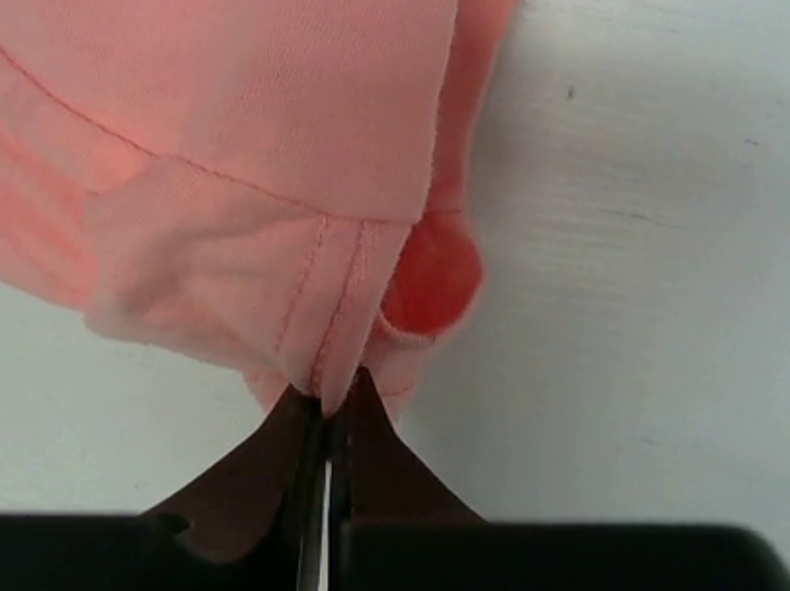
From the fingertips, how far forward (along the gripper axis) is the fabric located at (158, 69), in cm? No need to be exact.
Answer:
In the pointing direction, the distance still to close between the jaws and the fabric located at (158, 69) is 5 cm.
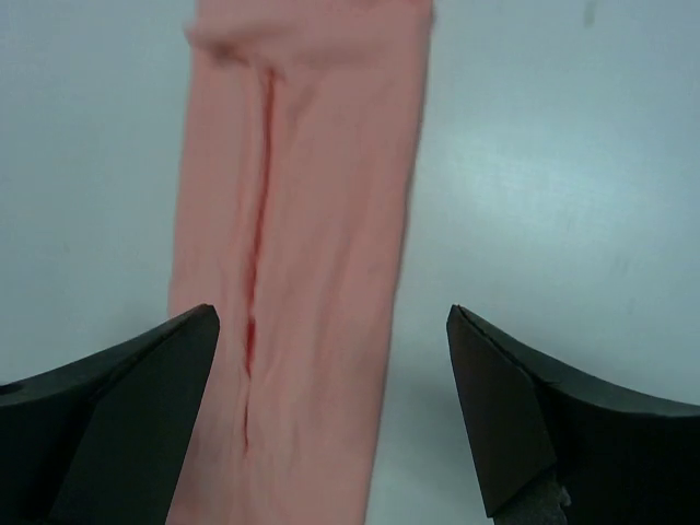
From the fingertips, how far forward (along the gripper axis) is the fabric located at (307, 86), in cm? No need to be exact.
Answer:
In the pointing direction, the distance still to close between the jaws and the fabric located at (307, 86) is 24 cm.
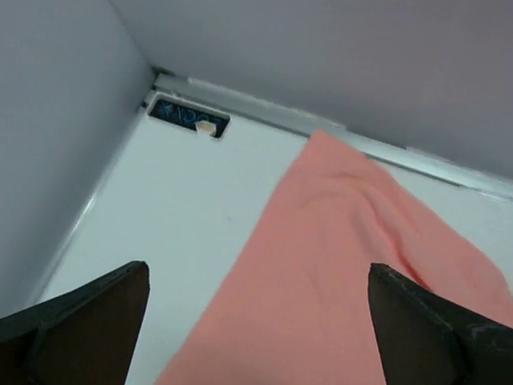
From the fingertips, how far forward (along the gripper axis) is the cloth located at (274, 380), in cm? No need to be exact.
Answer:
In the pointing direction, the distance still to close between the jaws and the cloth located at (274, 380) is 5 cm.
